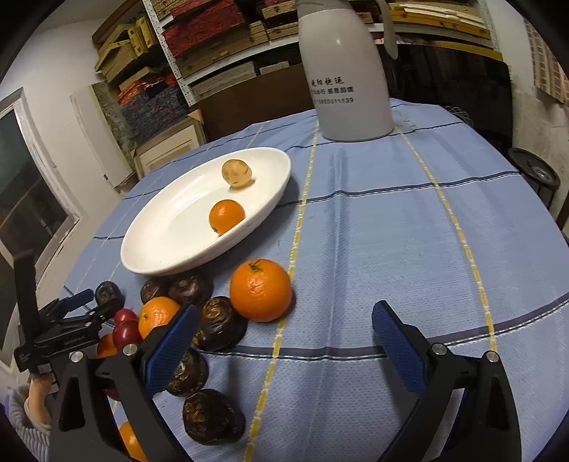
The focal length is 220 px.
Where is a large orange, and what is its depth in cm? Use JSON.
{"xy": [260, 290], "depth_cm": 13.7}
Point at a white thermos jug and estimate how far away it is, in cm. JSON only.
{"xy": [347, 71], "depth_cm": 23.9}
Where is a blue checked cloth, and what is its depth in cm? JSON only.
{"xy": [409, 231], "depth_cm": 16.9}
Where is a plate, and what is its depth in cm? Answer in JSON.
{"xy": [157, 249], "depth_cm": 25.9}
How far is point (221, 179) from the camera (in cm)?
34.1
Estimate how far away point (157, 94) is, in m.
1.013
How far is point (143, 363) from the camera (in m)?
0.058
